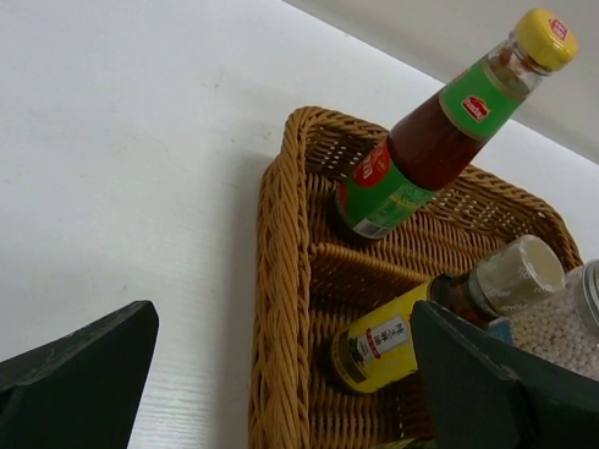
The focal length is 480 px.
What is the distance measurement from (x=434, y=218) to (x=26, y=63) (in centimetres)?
34.1

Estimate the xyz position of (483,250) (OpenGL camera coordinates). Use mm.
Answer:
(174, -25, -450)

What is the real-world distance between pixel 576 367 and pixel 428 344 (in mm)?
161

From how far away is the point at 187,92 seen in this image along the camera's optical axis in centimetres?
38.3

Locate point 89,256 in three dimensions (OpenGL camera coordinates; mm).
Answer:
(-121, -19, -273)

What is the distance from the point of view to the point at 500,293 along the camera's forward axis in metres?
0.20

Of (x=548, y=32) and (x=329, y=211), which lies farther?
(x=329, y=211)

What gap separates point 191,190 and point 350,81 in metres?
0.25

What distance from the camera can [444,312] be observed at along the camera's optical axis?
12.7 centimetres

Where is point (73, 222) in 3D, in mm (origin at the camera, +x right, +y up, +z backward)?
(-133, 1, -280)

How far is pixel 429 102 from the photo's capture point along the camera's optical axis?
294 millimetres

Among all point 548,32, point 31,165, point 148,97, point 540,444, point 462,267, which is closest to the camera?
point 540,444

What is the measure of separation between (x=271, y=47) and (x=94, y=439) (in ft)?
1.41

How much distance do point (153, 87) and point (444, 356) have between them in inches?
12.73

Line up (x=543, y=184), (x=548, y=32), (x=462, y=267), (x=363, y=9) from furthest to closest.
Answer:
(x=543, y=184) → (x=363, y=9) → (x=462, y=267) → (x=548, y=32)

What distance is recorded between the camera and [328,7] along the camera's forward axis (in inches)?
22.13

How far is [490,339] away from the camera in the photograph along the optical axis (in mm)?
104

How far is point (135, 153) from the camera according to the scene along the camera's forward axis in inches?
12.88

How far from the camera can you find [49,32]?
0.35 metres

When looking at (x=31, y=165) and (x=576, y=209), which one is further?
(x=576, y=209)

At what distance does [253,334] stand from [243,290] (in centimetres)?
3.2

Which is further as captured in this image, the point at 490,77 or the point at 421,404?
the point at 421,404

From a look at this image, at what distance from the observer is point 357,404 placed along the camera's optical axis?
11.77 inches
